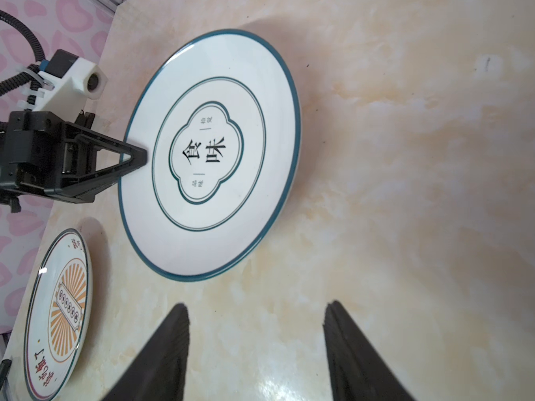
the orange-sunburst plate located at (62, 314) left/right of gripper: left
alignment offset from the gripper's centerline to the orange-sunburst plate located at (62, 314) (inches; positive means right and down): (-10.7, 10.3)
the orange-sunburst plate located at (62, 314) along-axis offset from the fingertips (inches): 7.6
